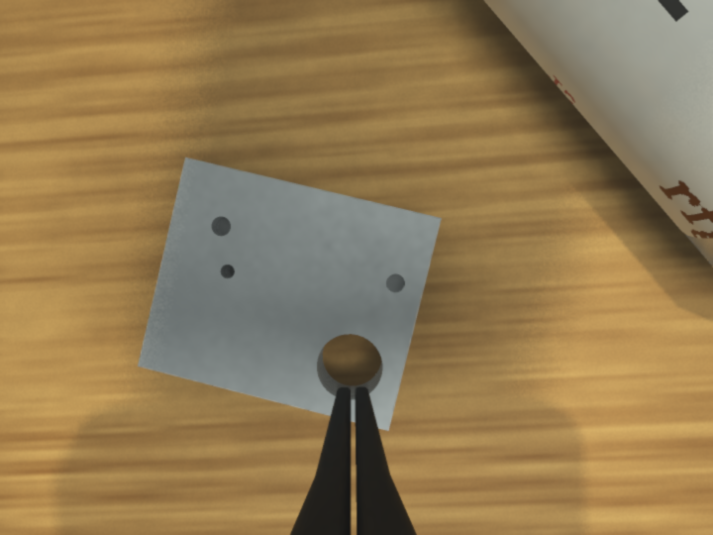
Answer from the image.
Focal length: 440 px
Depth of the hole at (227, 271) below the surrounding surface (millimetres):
8 millimetres
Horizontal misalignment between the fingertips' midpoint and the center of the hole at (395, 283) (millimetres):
33 millimetres
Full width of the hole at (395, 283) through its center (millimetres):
6 millimetres
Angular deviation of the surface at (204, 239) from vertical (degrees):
90 degrees
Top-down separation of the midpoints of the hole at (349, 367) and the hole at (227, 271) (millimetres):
48 millimetres
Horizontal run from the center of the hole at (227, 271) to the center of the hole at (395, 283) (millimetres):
53 millimetres
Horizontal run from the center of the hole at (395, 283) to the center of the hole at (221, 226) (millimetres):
57 millimetres
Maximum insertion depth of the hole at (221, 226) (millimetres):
6 millimetres
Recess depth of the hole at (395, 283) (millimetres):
4 millimetres
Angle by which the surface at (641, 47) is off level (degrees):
57 degrees
